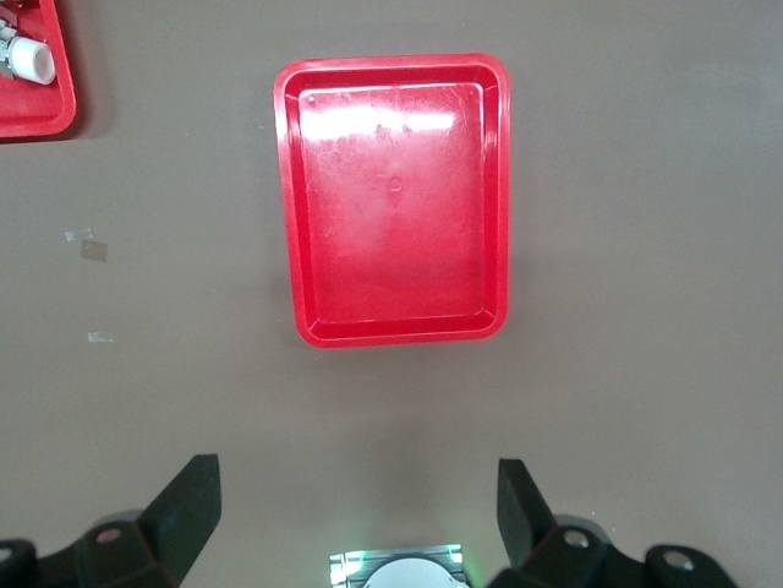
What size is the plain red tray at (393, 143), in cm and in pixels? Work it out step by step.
True size ≈ 32.5 cm
Edge pixels: (390, 58), (405, 342)
Size in the image = sqrt((405 - 390)^2 + (342 - 58)^2) = 284 px
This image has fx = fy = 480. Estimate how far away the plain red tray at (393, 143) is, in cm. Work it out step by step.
Distance = focal length * true size / size in the image = 480 * 32.5 / 284 = 54.9 cm
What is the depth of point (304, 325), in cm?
58.2
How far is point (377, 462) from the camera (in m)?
0.664
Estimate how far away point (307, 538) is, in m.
0.688
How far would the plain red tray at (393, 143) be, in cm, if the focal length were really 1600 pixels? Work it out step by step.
Distance = focal length * true size / size in the image = 1600 * 32.5 / 284 = 183.1 cm
